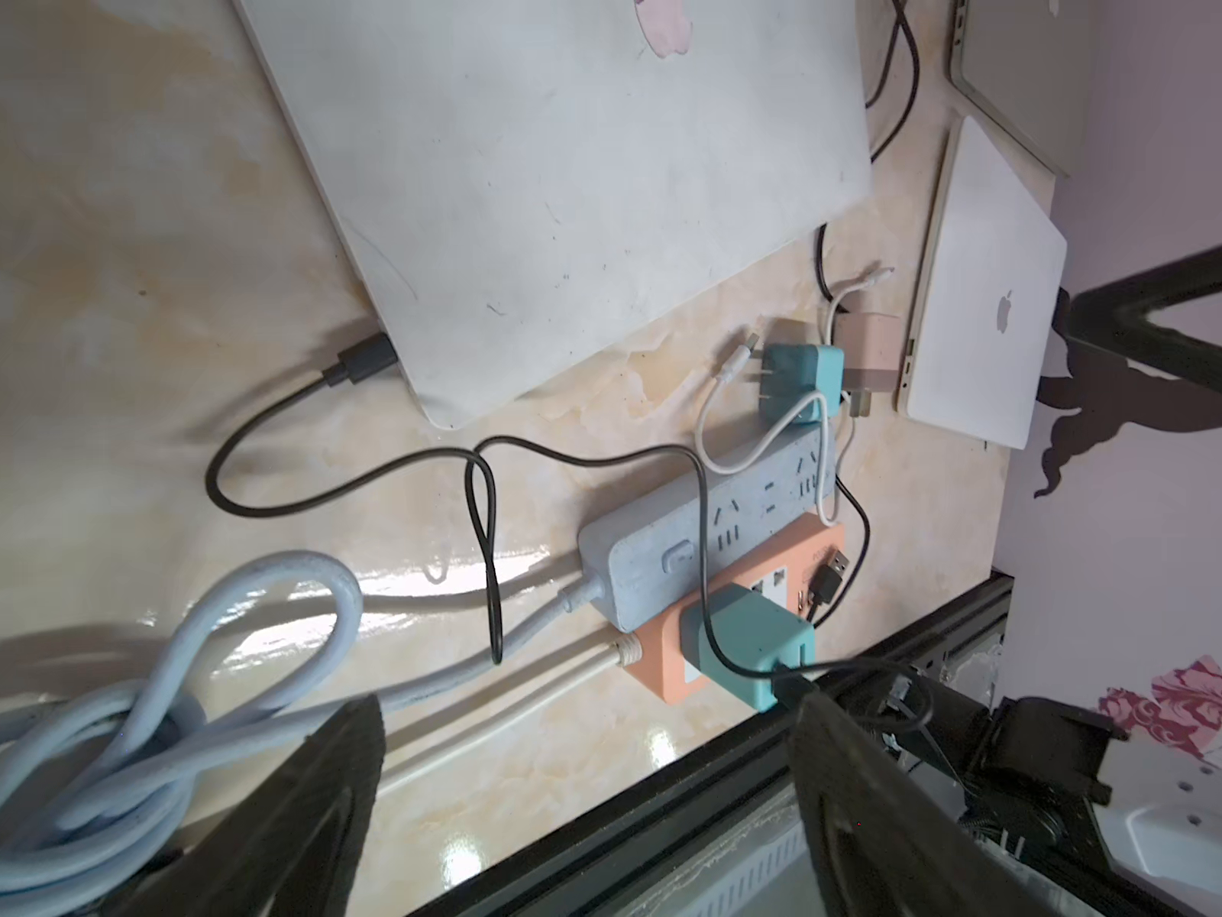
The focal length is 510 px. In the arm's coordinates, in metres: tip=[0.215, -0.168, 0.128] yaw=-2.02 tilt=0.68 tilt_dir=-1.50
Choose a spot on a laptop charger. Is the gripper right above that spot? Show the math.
Laptop charger: pixel (763, 643)
Spot straight below the gripper: (398, 550)
Gap right in the picture ≈ 0.132 m
Gap up in the picture ≈ -0.048 m
Picture right, in the arm's axes = (cos(yaw), sin(yaw)) = (cos(-2.02), sin(-2.02)) = (-0.434, -0.901)
Picture up, in the arm's axes = (-sin(yaw), cos(yaw)) = (0.901, -0.434)
Move = gap right × picture right + gap up × picture up = 0.132 × (-0.434, -0.901) + (-0.048) × (0.901, -0.434) = (-0.101, -0.098) m
New position = tip + move = (0.215, -0.168) + (-0.101, -0.098) = (0.114, -0.266) m
Distance to move = √((-0.101)² + (-0.098)²) = 0.141 m
Lined up (within 0.02 m)? 0.141 ≥ 0.02, so no
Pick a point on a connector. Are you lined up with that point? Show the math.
Connector: pixel (361, 361)
Spot straight below the gripper: (398, 550)
Gap right in the picture ≈ -0.010 m
Gap up in the picture ≈ 0.065 m
Picture right, in the arm's axes = (cos(yaw), sin(yaw)) = (cos(-2.02), sin(-2.02)) = (-0.434, -0.901)
Picture up, in the arm's axes = (-sin(yaw), cos(yaw)) = (0.901, -0.434)
Move = gap right × picture right + gap up × picture up = -0.010 × (-0.434, -0.901) + 0.065 × (0.901, -0.434) = (0.063, -0.019) m
New position = tip + move = (0.215, -0.168) + (0.063, -0.019) = (0.278, -0.187) m
Distance to move = √(0.063² + (-0.019)²) = 0.066 m
Lined up (within 0.02 m)? 0.066 ≥ 0.02, so no
